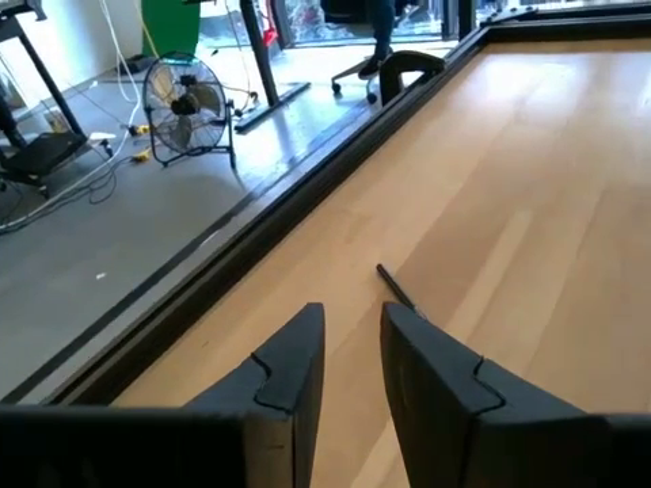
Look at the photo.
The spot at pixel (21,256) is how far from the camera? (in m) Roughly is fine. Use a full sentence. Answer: The spot at pixel (21,256) is at a depth of 2.41 metres.
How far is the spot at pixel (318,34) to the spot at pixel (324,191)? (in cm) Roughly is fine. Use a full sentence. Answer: The segment joining the spot at pixel (318,34) and the spot at pixel (324,191) has a length of 384 centimetres.
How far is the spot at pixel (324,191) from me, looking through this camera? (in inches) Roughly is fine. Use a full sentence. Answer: The z-distance from the camera to the spot at pixel (324,191) is 15 inches.
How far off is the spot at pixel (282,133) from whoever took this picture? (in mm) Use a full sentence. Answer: The spot at pixel (282,133) appears at a camera distance of 2945 millimetres.
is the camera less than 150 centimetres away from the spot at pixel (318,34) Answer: No
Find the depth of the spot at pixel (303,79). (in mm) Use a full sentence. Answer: In camera coordinates, the spot at pixel (303,79) has a depth of 3494 millimetres.
